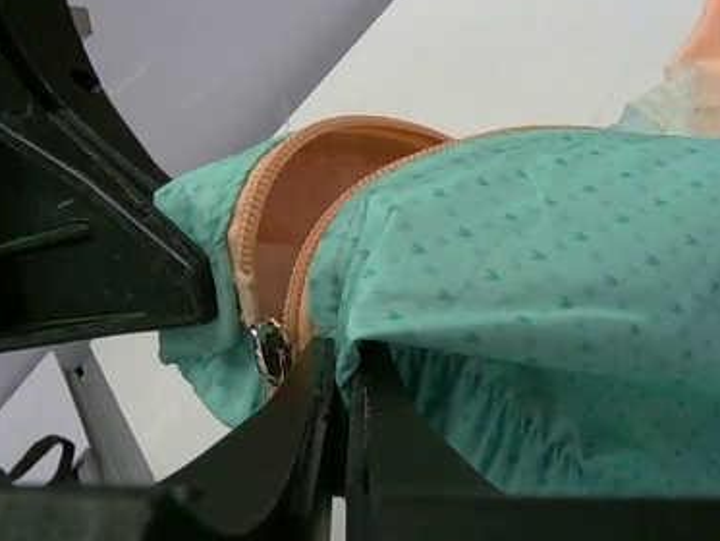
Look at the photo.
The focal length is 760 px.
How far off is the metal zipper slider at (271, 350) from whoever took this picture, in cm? The camera is 14.6 cm from the metal zipper slider at (271, 350).
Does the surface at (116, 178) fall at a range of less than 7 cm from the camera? no
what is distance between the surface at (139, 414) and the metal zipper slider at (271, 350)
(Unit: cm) Approximately 51.8 cm.
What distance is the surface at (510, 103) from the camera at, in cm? Depth: 56.0 cm.
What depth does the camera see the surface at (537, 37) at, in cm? About 59.2 cm.
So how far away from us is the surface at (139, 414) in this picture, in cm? Somewhere near 62.6 cm.
